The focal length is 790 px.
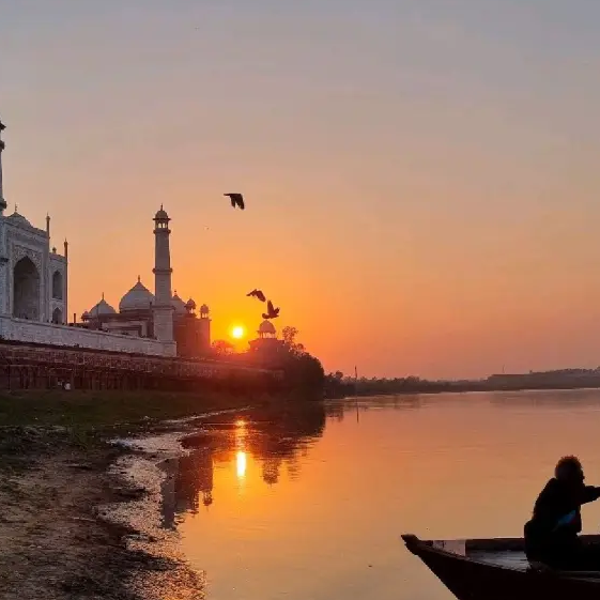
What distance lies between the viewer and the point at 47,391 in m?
43.7

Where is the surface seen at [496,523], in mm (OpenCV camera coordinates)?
(4425, 5026, 17806)

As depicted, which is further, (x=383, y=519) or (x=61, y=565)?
(x=383, y=519)

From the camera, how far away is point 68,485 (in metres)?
19.3

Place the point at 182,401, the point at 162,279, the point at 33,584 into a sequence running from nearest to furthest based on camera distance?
the point at 33,584 < the point at 182,401 < the point at 162,279

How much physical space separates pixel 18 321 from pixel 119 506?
38.0 metres

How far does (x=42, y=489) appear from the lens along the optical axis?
1794 centimetres

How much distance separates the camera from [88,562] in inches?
462

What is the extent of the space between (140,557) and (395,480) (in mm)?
13332

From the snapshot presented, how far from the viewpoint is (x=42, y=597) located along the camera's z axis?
9597 millimetres

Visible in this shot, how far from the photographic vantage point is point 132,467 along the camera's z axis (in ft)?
80.7

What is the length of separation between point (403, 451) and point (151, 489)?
651 inches

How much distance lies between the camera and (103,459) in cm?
2562

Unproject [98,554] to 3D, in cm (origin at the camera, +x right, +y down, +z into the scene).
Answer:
(-310, 392, 1230)

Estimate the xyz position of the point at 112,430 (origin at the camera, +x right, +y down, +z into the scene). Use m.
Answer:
(-8.94, 6.23, 38.00)

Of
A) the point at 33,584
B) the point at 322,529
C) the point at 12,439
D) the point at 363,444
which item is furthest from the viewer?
the point at 363,444

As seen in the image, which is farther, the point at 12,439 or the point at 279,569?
the point at 12,439

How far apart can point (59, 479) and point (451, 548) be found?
497 inches

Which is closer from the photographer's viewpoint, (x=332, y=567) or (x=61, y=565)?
(x=61, y=565)

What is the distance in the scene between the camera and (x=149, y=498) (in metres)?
19.2

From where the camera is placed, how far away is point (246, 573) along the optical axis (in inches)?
500

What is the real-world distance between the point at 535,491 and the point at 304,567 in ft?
38.6

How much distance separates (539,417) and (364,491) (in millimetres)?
46688
